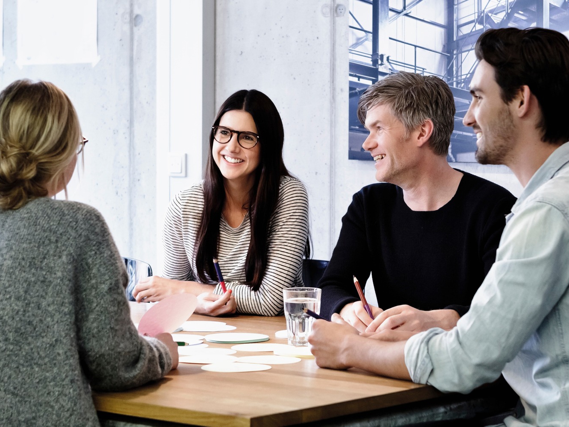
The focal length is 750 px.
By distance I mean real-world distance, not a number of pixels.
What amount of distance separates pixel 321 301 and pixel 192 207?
650 millimetres

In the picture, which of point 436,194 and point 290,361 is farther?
point 436,194

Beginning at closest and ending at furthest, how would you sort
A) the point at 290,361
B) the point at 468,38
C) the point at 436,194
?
1. the point at 290,361
2. the point at 436,194
3. the point at 468,38

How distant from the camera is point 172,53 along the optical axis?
4178 millimetres

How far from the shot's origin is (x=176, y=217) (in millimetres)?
2485

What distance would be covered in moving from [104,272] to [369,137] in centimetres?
119

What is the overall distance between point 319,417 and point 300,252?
119 cm

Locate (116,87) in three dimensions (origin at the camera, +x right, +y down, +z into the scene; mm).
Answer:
(-996, -745, 4479)

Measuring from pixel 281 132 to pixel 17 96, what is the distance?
138cm

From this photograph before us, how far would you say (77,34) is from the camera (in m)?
4.53

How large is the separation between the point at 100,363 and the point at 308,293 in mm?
587

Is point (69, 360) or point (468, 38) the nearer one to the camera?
point (69, 360)

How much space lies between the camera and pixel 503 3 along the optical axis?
10.4 feet

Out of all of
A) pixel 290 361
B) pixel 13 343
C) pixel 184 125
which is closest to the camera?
pixel 13 343

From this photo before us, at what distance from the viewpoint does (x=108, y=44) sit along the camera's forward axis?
448cm

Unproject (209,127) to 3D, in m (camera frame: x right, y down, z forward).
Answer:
(-0.41, -0.47, 4.10)

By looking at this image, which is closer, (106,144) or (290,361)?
(290,361)

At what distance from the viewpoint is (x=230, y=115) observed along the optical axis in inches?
100

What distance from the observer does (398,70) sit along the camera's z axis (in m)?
3.52

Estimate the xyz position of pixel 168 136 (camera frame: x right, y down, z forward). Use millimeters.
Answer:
(-645, -430, 4210)

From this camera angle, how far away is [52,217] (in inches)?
48.1

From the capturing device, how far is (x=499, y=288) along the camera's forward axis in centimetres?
123

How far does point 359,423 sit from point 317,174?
2693 millimetres
